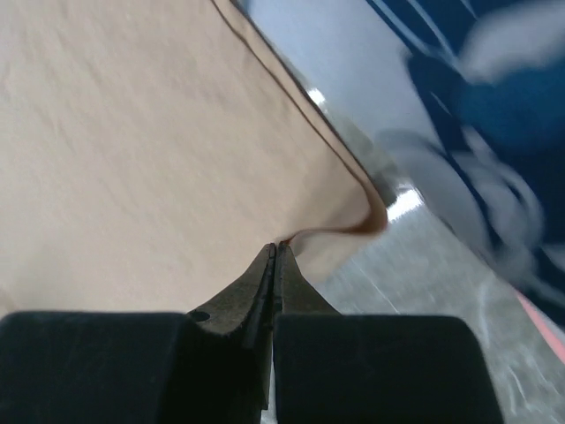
closest between the point at (371, 206) and the point at (520, 271) = point at (520, 271)
the point at (504, 330) camera distance (cm) = 20
camera depth of the point at (441, 299) (cm) = 21
the point at (344, 115) depth (from camera) (cm) = 19
the point at (346, 192) camera range (cm) = 21
